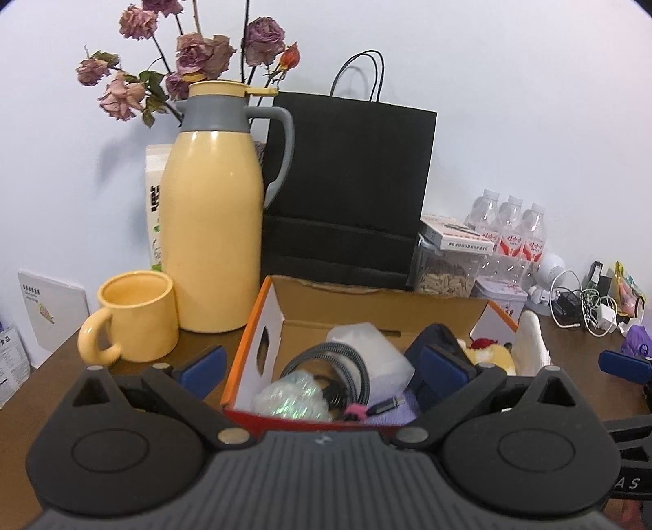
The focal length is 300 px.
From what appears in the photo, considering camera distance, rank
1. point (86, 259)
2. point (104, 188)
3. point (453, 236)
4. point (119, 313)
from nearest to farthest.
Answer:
point (119, 313) < point (453, 236) < point (104, 188) < point (86, 259)

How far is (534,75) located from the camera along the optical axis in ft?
1.413

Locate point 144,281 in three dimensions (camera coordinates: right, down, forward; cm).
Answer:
(-23.0, 1.2, 34.2)

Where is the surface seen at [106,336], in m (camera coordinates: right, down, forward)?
(-0.250, 0.073, 0.279)

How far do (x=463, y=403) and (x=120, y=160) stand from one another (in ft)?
2.472

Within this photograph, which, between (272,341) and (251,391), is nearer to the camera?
(251,391)

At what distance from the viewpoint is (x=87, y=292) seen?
68.6 cm

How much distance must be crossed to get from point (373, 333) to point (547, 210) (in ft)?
1.769

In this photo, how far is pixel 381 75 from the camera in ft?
1.489

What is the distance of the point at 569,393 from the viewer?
0.214ft

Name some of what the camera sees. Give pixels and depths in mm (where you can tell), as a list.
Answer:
- yellow mug (139, 314): 277 mm
- cardboard box (261, 326): 311 mm
- tall yellow thermos (212, 224): 329 mm
- frosted plastic case (369, 347): 300 mm
- coiled braided cable (346, 367)
- black paper bag (346, 192): 456 mm

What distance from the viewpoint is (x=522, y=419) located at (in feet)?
0.184

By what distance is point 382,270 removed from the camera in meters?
0.491

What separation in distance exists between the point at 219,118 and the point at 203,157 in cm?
5.0

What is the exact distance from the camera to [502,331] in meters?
0.364

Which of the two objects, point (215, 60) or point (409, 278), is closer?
point (215, 60)

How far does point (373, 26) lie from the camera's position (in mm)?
433

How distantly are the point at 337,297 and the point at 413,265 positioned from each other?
17.2cm
